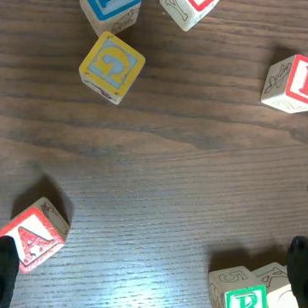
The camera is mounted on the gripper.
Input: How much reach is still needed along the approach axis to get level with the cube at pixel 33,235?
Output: roughly 5.3 centimetres
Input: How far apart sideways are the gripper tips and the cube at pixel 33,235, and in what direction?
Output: left by 6.8 centimetres
